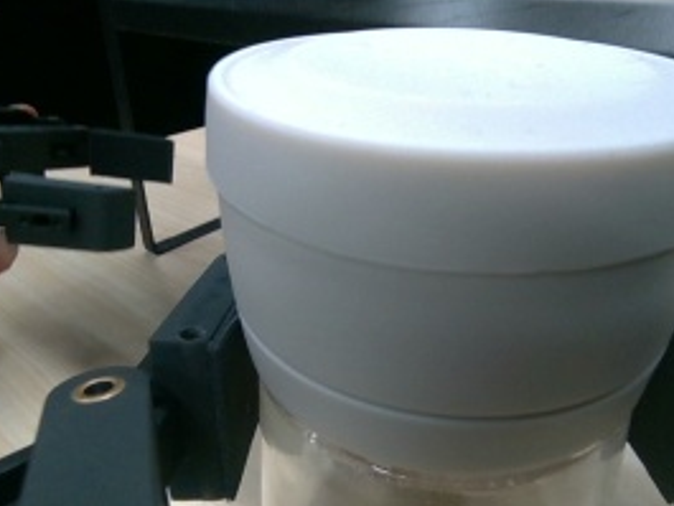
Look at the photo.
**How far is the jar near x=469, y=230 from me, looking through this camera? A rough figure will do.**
Approximately 5 centimeters.

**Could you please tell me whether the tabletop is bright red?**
No, it isn't.

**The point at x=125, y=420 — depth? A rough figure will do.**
Approximately 6 centimeters.

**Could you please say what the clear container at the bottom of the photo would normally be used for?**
Holding or storing things.

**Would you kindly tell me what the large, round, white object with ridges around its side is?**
It looks like the lid of a clear container.

